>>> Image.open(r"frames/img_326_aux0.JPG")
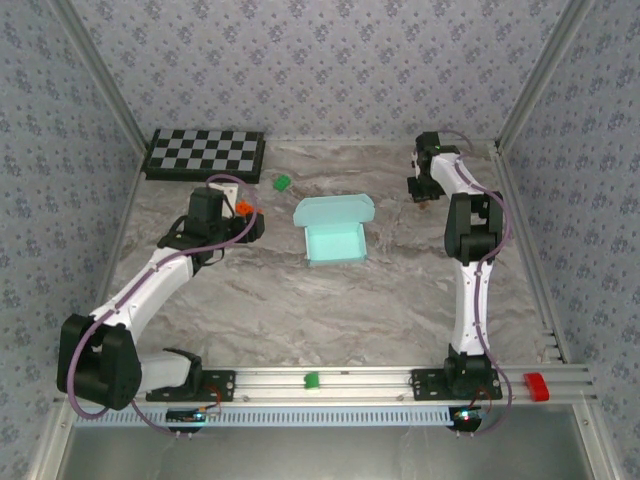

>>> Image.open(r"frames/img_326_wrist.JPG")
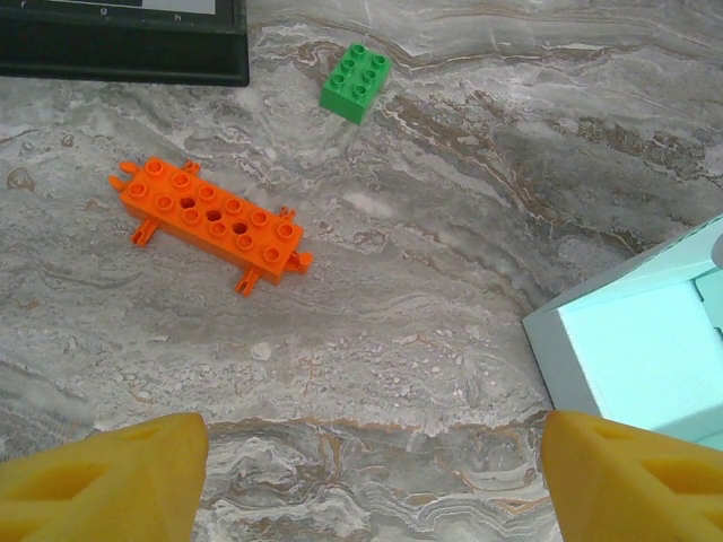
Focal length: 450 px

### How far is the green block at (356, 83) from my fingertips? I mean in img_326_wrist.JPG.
26 cm.

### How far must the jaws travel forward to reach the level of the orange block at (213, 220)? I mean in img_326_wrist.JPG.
17 cm.

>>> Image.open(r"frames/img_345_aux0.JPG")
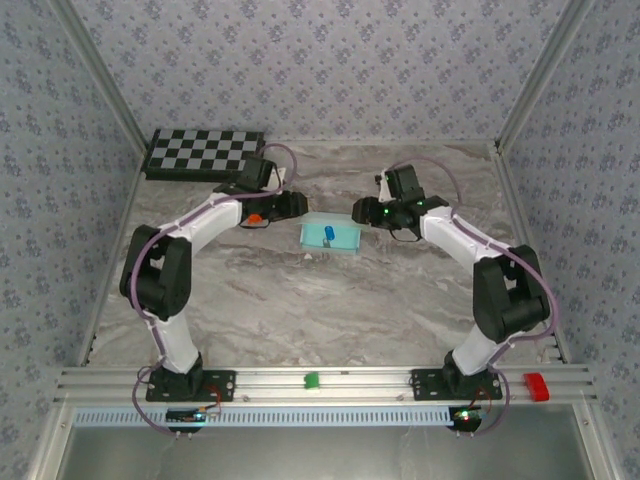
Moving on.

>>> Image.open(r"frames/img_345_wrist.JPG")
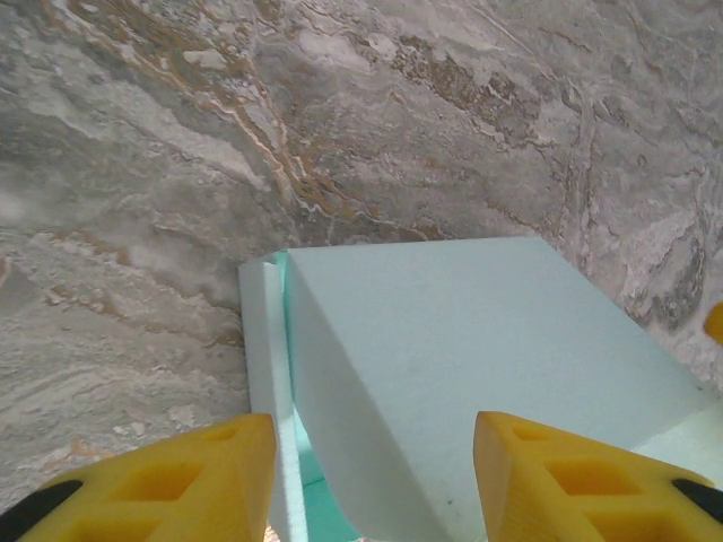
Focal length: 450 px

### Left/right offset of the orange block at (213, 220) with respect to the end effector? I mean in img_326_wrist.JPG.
Left: 9 cm.

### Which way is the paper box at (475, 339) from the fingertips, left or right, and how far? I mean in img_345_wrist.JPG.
Right: 4 cm.

